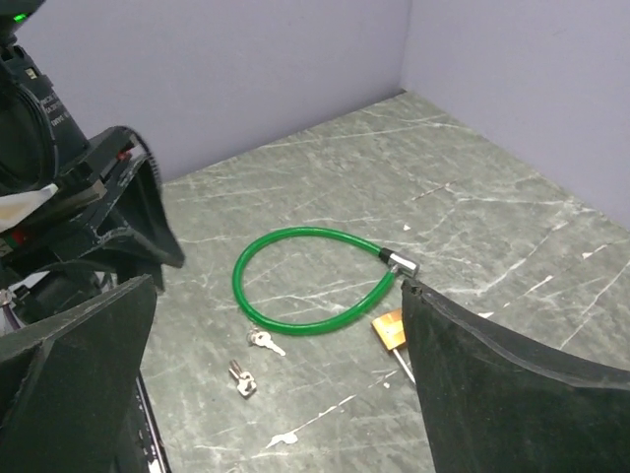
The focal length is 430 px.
Farther one, point 309,215 or point 19,236? Point 309,215.
Looking at this photo, what's the depth of point 345,254 (centimetres)? 64.4 cm.
What's the depth to point 304,203 (centimetres)? 72.5 cm.
Measure how far point 19,236 and point 444,409 are from each other. Measure in centimetres. 18.4 cm.
between point 555,379 and point 444,409 which is further from camera Point 444,409.
From this vantage point, how far off is point 188,28 (centimetres)? 66.1 cm.
Estimate, in the real 3D scene, the distance from point 345,254 to point 188,28. Measure in centimetres. 43.3 cm.
What distance is there between point 304,203 and point 309,215 (centimetres)? 3.0 cm.
